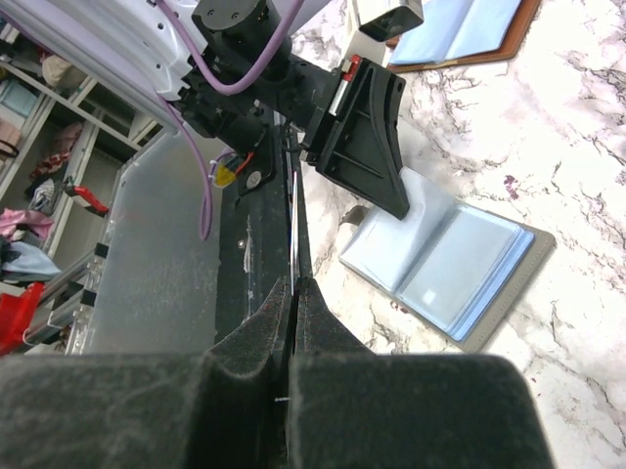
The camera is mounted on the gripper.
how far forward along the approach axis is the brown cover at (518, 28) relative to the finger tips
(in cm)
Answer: 30.3
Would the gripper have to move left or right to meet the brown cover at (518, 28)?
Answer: right
